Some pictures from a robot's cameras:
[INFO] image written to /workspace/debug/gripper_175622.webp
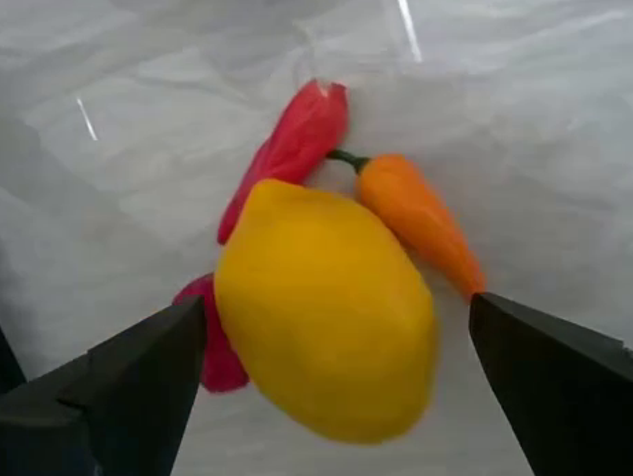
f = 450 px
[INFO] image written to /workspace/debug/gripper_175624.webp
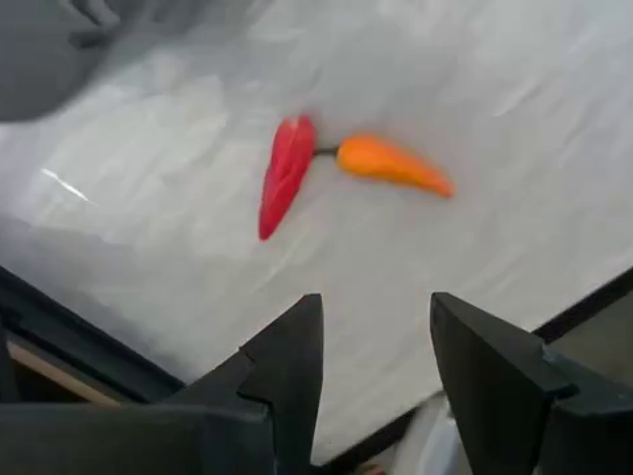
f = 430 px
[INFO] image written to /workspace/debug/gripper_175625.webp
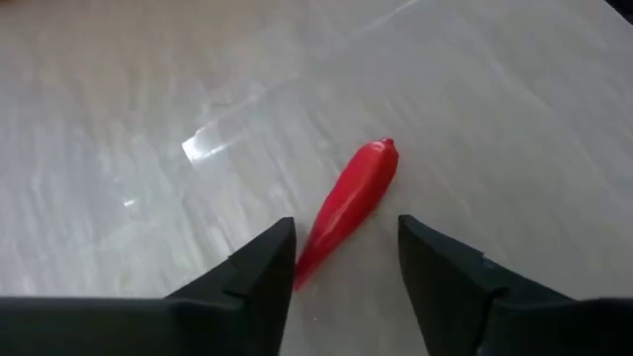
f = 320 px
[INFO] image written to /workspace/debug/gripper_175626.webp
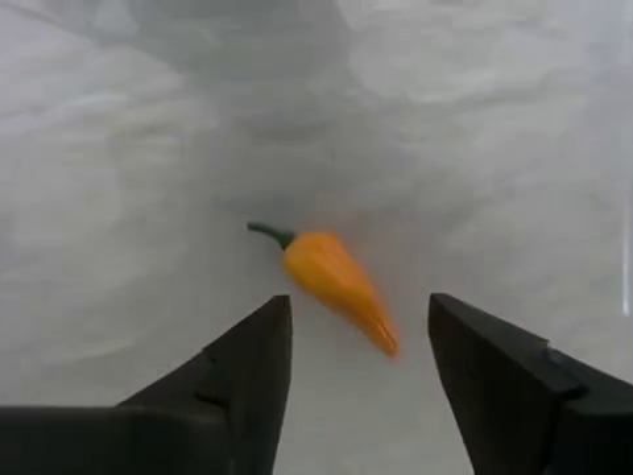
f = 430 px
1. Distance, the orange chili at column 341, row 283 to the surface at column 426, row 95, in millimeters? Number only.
54
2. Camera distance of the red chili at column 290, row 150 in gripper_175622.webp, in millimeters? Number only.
115
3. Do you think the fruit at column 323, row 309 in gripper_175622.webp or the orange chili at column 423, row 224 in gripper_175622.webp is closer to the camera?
fruit
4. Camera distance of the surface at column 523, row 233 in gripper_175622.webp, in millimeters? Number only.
124
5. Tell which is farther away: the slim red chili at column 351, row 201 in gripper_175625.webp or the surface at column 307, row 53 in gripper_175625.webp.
surface at column 307, row 53 in gripper_175625.webp
